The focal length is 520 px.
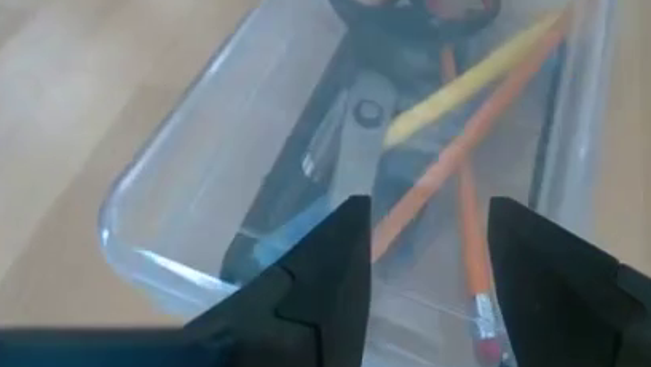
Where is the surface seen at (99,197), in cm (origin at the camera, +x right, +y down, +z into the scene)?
(-9.7, 0.5, 24.1)

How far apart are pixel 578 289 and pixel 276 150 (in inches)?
7.17

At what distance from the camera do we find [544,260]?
0.075 meters

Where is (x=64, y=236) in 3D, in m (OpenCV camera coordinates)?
(-0.107, 0.021, 0.231)

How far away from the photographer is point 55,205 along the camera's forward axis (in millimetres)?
242

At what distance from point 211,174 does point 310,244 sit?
0.161 metres

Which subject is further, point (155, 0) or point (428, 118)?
point (155, 0)

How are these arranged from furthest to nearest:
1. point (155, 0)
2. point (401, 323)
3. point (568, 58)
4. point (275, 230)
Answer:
1. point (155, 0)
2. point (568, 58)
3. point (275, 230)
4. point (401, 323)

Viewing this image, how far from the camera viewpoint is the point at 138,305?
0.207 metres

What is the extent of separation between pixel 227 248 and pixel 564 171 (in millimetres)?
143

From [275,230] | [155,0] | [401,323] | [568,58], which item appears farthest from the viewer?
[155,0]

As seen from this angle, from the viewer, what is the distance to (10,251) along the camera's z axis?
23.1 cm

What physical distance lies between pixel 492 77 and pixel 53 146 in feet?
0.700

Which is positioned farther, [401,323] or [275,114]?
[275,114]

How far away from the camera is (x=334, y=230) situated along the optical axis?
0.089 m

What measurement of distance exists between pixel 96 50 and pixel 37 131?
5.8cm

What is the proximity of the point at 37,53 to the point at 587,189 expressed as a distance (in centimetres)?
29.6

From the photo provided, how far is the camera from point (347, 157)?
22.8 centimetres

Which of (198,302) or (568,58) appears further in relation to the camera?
(568,58)

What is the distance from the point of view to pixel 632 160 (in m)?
0.209

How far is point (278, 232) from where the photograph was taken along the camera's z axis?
214 millimetres

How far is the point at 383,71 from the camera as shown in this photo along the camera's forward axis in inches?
10.01

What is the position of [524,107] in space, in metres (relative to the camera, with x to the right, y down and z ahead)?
(0.093, -0.035, 0.231)
